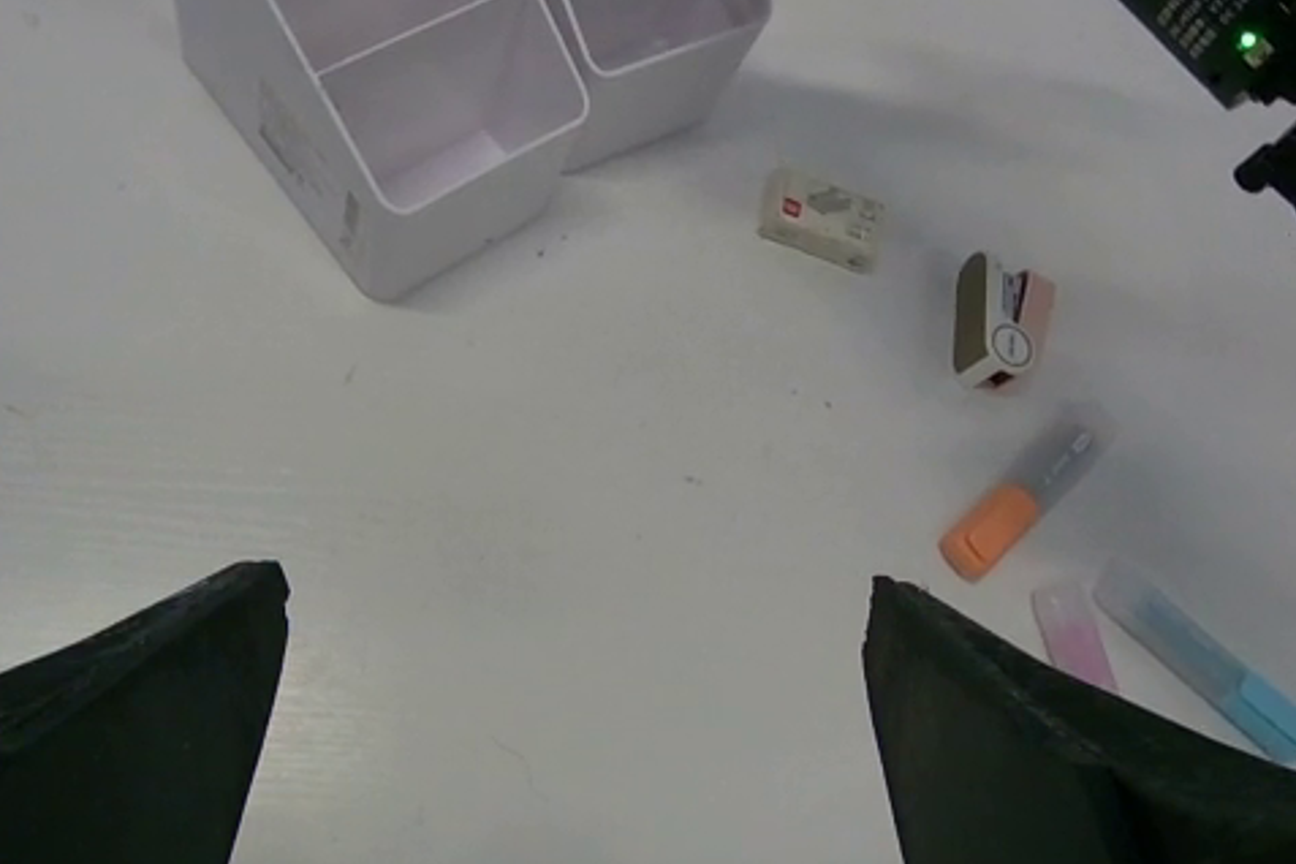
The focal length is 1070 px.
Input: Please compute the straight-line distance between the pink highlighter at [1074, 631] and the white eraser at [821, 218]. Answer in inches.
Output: ~8.5 inches
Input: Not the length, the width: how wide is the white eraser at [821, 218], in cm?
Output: ~3.4 centimeters
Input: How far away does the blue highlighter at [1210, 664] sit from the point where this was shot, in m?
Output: ~0.473 meters
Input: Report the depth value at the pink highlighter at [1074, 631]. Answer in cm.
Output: ~46.9 centimeters
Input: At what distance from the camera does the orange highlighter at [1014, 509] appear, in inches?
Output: ~18.2 inches
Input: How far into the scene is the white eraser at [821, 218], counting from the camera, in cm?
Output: ~48.3 centimeters
